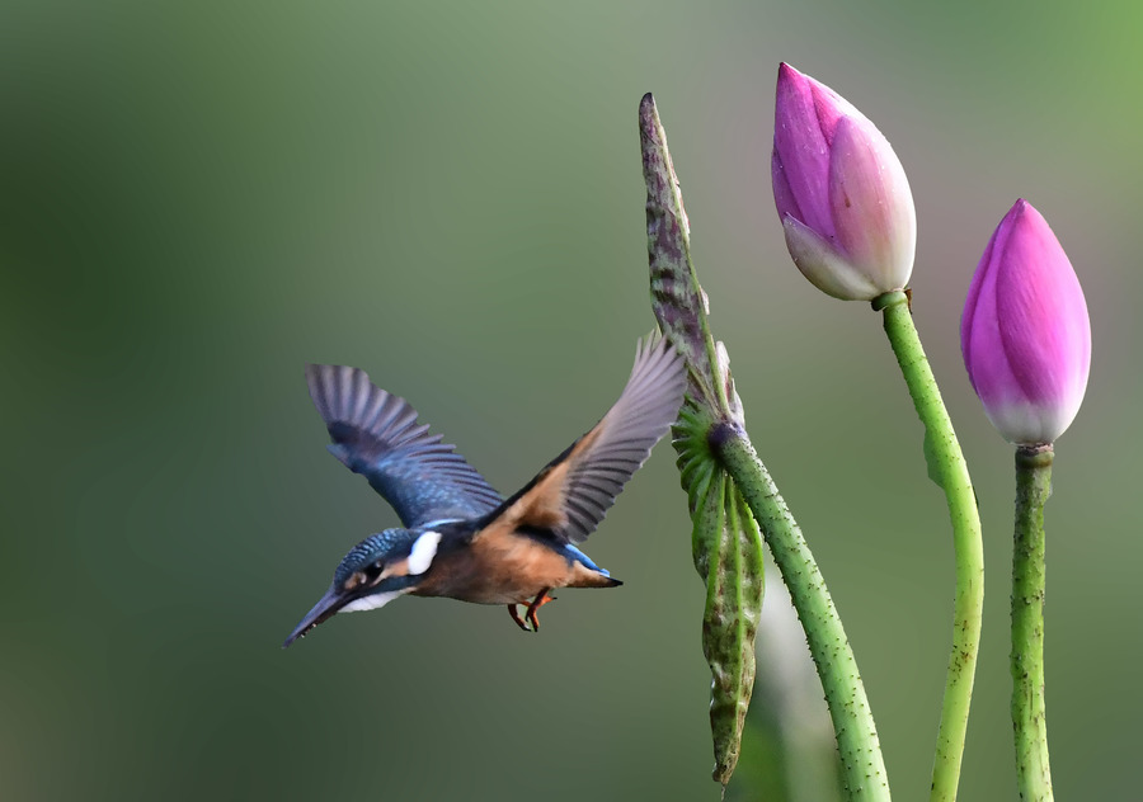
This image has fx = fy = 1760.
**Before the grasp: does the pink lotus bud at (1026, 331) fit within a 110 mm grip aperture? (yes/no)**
yes

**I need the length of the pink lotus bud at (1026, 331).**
I'd put the pink lotus bud at (1026, 331) at 3.6 in.

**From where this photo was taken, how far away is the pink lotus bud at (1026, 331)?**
Depth: 26.1 in.

